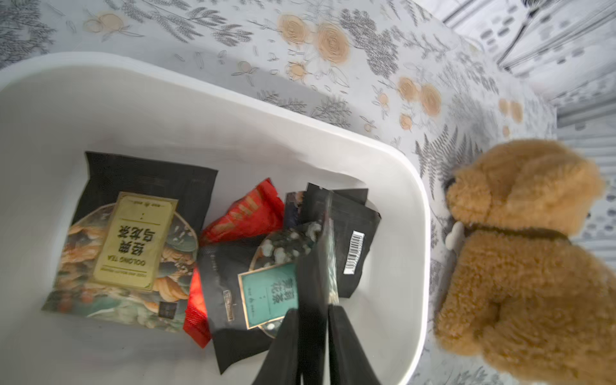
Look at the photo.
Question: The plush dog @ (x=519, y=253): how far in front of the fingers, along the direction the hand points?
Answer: 104 millimetres in the pointing direction.

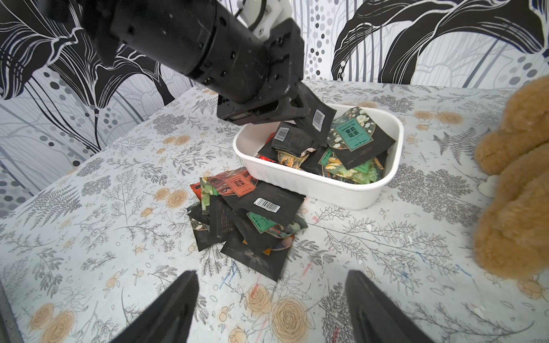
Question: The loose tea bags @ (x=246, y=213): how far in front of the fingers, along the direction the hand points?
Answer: 155 millimetres in the pointing direction.

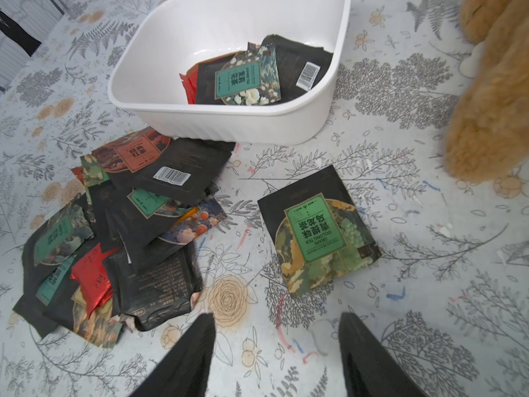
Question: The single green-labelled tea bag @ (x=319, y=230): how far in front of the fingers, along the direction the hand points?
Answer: 95 millimetres in the pointing direction.

